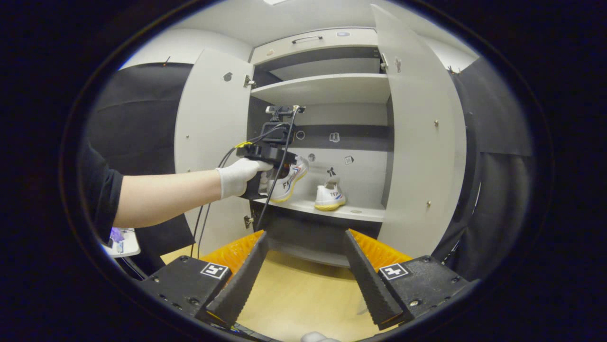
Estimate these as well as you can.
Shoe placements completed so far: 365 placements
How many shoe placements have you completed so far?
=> 365 placements
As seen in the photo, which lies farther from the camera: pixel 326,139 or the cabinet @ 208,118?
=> Pixel 326,139.
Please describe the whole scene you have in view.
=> A white cabinet stands with its doors open, and a pair of white shoes is on one of its shelves. A person's arm in a white glove reaches in from the left, holding a black device with cables. My two gripper jaws, with black and orange parts, are at the bottom of the view above a light wood-coloured surface.
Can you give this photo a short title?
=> White shoes in an open cabinet
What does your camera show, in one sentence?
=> My camera shows a gloved hand holding a black cabled device by white shoes in an open white cabinet, with my gripper jaws in the foreground.
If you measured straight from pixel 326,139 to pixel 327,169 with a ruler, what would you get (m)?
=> 0.152 meters.
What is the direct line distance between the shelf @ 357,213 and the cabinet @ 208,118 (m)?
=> 0.522 meters.
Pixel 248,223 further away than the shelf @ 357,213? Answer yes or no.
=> Yes.
